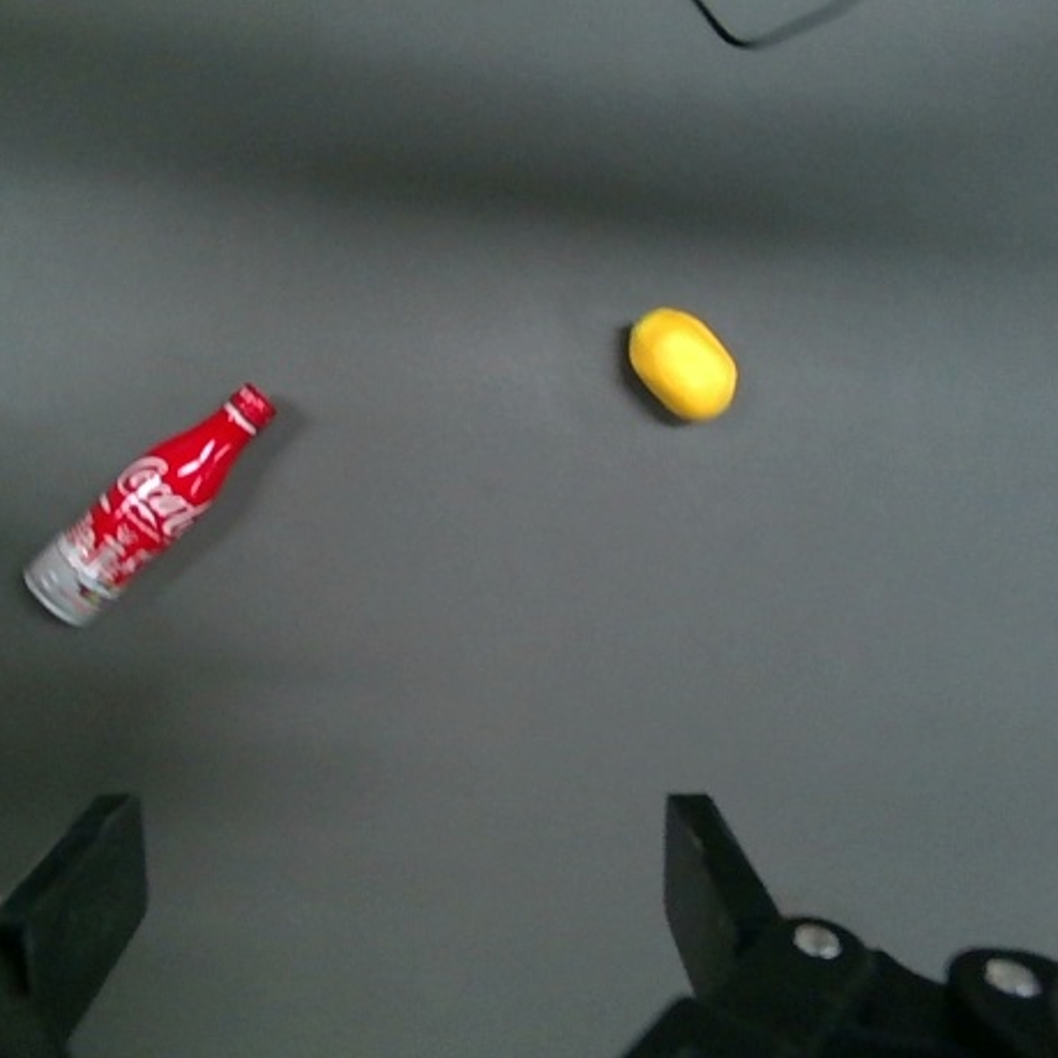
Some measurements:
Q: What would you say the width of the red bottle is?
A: 5.3 cm
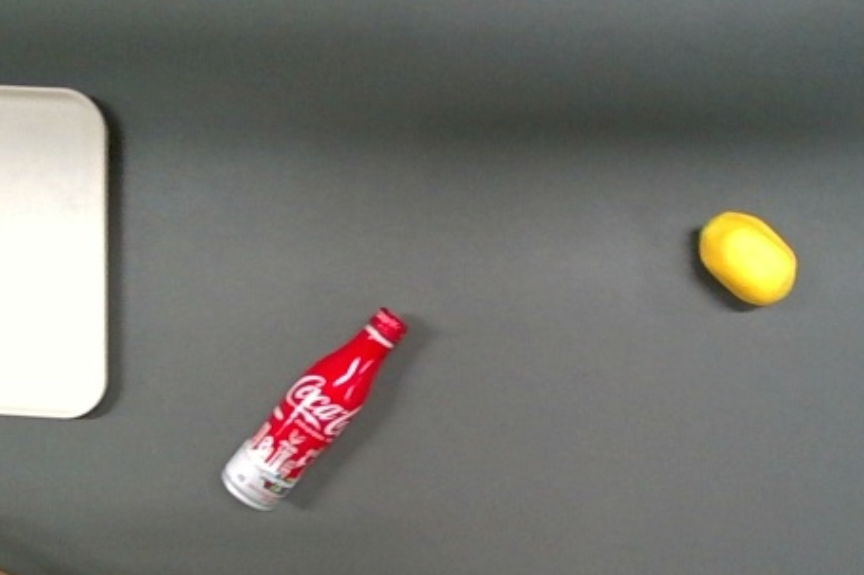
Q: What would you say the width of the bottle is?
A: 5.2 cm
